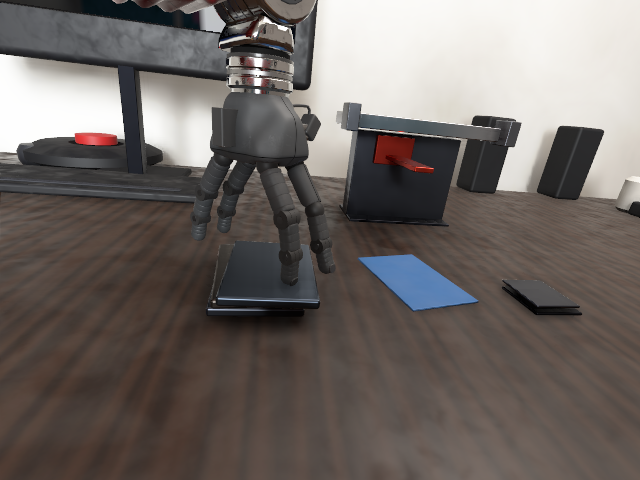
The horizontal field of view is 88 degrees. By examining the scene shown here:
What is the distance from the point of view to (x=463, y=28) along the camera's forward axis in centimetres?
98.9

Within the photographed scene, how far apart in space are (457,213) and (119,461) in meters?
0.735

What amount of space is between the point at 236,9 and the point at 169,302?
262mm

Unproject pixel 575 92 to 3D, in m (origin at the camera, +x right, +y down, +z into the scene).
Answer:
(0.851, -0.491, 1.111)

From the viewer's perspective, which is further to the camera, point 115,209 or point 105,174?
point 105,174

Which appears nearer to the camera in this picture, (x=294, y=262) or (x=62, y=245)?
(x=294, y=262)

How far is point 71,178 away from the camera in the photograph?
2.048 feet

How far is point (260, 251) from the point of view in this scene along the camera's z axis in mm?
375

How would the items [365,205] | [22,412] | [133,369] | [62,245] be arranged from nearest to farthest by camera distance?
1. [22,412]
2. [133,369]
3. [62,245]
4. [365,205]

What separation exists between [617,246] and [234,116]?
2.458 feet

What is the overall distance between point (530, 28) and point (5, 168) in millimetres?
1397

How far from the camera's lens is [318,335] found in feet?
0.961

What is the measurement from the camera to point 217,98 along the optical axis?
37.97 inches

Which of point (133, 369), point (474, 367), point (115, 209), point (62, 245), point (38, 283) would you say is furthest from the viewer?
point (115, 209)

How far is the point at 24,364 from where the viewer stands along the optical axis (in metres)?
0.230

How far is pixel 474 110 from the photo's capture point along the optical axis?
108.4cm

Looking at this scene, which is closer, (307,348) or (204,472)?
(204,472)

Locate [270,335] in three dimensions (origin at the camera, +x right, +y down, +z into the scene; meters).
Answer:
(-0.043, 0.082, 0.286)

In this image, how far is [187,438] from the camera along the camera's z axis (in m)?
0.192

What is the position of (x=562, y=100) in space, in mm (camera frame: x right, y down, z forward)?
(811, -466, 1114)

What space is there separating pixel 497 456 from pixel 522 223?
65.0cm

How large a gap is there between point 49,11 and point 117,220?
16.68 inches

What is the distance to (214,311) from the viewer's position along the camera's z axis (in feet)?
0.981
